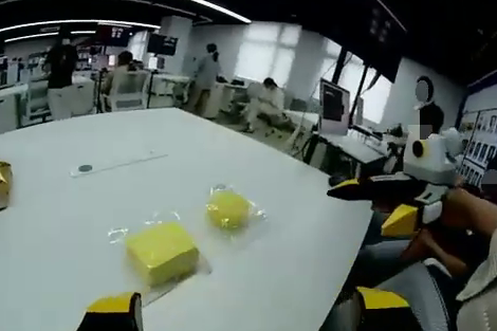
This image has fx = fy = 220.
(1) If a ripple spread out evenly in all directions from the camera, which object would it pass first, the rounder block seen at column 227, row 210 or the square block seen at column 162, row 253?
Solution: the square block
(2) Moving the square block seen at column 162, row 253 away from the photo's centre by pushing: which side is the pusher on, left or right?
Solution: right
